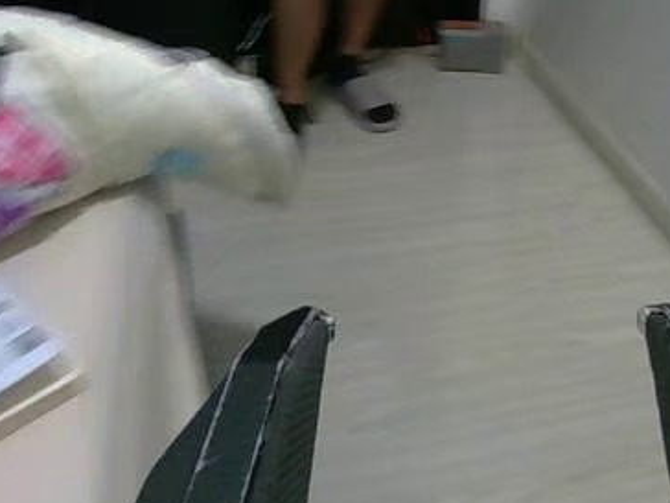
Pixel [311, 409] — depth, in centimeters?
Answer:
Estimated at 10.1 centimeters.
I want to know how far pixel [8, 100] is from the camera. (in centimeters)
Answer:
Roughly 63.2 centimeters from the viewpoint.
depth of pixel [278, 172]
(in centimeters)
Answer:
Approximately 85.5 centimeters.
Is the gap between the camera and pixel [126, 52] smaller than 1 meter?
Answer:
Yep.
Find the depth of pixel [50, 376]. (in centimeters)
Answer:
Maybe 57.4 centimeters.
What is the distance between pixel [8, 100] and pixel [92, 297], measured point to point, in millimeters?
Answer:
About 171 millimeters apart.
